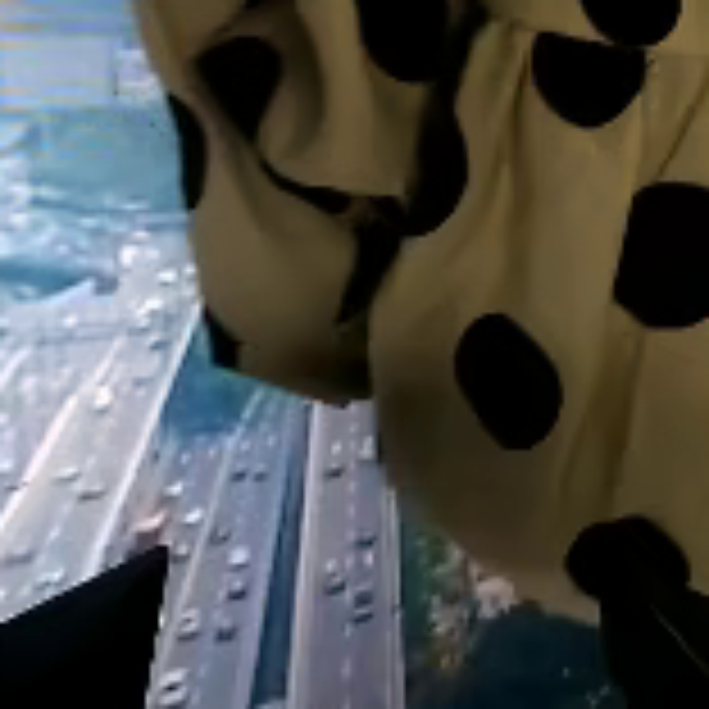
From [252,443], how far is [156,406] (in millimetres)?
24

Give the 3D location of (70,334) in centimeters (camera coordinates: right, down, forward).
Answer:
(-6.1, -0.4, 23.4)

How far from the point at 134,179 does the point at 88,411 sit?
0.167ft

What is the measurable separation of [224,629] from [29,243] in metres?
0.09

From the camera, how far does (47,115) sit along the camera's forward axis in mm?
230

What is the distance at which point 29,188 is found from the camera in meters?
0.23

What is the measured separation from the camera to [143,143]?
23.9 centimetres

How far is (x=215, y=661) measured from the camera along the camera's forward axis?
0.755 ft

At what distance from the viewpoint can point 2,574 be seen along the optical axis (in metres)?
0.22

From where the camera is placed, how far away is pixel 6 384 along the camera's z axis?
226 mm

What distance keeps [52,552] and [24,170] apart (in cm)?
7.9

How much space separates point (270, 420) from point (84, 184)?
0.07m

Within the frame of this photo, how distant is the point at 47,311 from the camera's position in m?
0.23

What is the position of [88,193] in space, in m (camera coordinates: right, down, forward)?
(-0.056, -0.034, 0.234)

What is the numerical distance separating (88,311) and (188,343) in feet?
0.08

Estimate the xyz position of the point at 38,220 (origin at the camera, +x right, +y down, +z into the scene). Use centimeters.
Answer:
(-6.6, -2.8, 23.0)

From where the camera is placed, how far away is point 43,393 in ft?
0.76

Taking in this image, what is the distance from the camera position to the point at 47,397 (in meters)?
0.23
